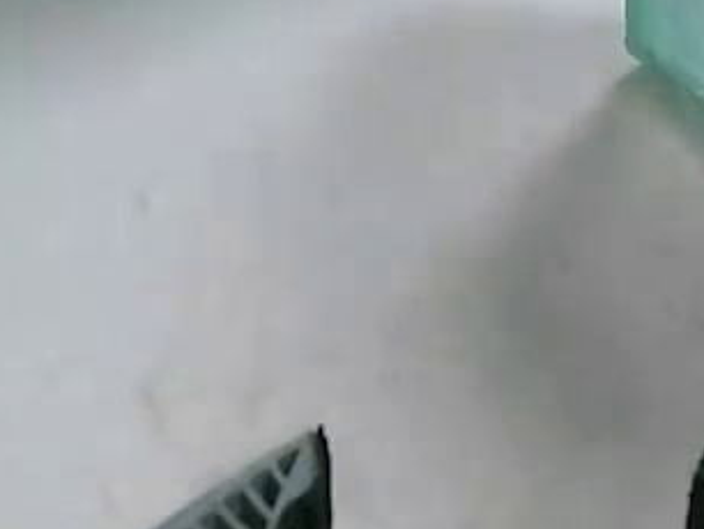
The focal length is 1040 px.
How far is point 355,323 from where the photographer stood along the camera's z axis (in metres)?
0.248

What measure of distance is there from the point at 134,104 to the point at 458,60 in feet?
0.322

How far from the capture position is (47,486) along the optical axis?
9.67 inches

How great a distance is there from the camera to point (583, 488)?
0.211 m

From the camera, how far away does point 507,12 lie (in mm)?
294

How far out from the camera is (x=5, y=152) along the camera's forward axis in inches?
12.41

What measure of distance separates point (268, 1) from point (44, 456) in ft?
0.507

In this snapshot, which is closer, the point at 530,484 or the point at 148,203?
the point at 530,484

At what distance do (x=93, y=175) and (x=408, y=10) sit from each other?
10.3cm

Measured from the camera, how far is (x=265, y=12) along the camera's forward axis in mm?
321

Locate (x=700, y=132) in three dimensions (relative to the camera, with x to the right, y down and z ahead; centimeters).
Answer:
(8.6, -3.3, 25.3)

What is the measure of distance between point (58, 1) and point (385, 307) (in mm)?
177

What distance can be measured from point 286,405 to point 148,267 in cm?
6.1

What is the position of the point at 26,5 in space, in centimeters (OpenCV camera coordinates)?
(-10.9, -8.7, 35.5)

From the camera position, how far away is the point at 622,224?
0.244 meters

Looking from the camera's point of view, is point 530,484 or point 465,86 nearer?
point 530,484

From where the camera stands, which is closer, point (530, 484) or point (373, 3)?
point (530, 484)

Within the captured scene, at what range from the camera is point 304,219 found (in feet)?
0.888

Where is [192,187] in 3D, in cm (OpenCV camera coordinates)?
(-4.4, -2.1, 28.8)

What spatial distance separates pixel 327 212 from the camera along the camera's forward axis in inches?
10.63

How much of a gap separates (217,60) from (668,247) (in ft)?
0.488
